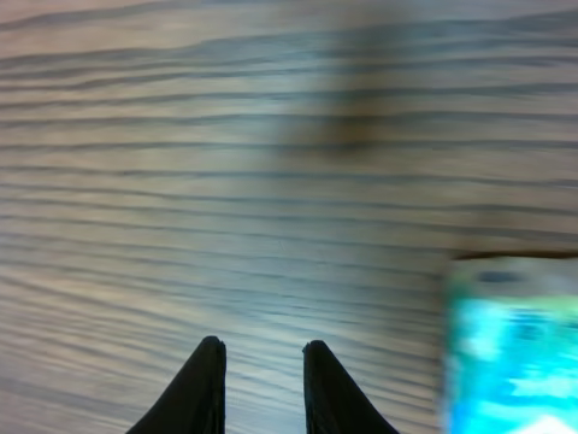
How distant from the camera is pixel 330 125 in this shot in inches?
4.98

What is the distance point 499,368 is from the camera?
0.130 metres

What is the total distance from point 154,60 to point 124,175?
0.043 m

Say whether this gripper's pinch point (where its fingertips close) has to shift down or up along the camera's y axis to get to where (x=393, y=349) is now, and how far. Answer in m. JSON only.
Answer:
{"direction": "down", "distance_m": 0.018}

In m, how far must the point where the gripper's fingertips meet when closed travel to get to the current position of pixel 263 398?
0.099

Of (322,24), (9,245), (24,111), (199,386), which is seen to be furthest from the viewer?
(9,245)

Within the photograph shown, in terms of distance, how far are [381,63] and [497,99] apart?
3.6cm

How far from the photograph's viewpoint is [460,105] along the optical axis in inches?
4.68

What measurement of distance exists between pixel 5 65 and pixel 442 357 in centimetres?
19.6

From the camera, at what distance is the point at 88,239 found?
0.157 metres

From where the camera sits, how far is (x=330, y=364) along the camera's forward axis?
78mm

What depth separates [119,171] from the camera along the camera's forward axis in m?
0.143

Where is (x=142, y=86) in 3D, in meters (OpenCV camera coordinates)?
(-0.049, -0.044, 0.129)

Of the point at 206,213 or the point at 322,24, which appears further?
the point at 206,213

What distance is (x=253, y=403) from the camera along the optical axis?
0.597ft

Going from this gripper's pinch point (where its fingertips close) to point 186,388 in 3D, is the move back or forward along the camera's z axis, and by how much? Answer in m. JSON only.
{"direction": "back", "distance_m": 0.027}

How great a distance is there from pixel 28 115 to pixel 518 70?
164mm

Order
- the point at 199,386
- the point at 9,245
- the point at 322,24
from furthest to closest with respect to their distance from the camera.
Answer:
the point at 9,245 → the point at 322,24 → the point at 199,386

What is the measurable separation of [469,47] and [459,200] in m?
0.047

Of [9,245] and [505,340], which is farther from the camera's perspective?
[9,245]

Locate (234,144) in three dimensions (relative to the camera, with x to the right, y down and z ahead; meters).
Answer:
(-0.019, -0.025, 0.133)

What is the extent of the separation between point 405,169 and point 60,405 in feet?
0.696

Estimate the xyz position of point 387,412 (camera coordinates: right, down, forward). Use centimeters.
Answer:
(4.3, 8.6, 17.3)

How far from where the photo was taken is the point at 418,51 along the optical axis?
0.376 feet

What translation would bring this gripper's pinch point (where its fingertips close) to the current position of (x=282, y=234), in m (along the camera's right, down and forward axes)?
(0.001, -0.028, 0.049)

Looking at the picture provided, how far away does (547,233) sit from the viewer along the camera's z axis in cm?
13.1

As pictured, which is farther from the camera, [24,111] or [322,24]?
[24,111]
